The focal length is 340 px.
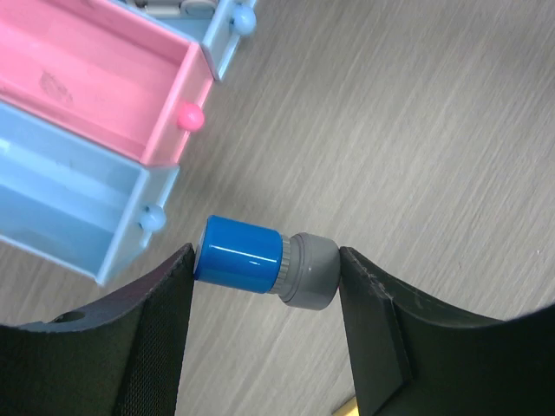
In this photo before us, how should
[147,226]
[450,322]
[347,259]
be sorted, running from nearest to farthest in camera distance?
[450,322] < [347,259] < [147,226]

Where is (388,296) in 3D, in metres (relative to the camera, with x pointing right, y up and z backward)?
(0.029, -0.023, -0.089)

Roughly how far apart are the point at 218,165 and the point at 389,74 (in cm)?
15.5

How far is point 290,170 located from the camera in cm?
27.4

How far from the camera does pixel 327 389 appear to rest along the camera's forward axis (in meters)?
0.298

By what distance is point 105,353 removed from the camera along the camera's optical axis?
0.212ft

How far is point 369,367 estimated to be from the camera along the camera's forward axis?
0.333ft

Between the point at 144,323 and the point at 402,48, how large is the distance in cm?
27.8

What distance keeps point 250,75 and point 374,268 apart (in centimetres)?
20.1

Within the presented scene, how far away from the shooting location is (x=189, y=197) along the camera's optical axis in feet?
0.888

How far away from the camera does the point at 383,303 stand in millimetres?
88

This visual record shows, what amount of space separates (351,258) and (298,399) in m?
0.227

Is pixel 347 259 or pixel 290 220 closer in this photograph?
pixel 347 259

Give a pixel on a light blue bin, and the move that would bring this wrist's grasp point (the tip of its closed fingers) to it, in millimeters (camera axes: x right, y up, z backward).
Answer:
(121, 238), offset (-87, 1, -46)

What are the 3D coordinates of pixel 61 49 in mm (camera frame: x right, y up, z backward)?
(-159, 117, -247)

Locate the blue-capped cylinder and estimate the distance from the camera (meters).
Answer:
(238, 254), 0.130 meters

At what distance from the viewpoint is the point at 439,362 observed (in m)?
0.061

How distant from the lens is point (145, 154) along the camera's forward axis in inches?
7.52

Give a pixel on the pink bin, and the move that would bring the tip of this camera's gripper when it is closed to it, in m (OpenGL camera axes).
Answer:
(178,121), offset (-0.062, 0.076, -0.072)

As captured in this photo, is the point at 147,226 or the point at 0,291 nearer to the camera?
the point at 147,226
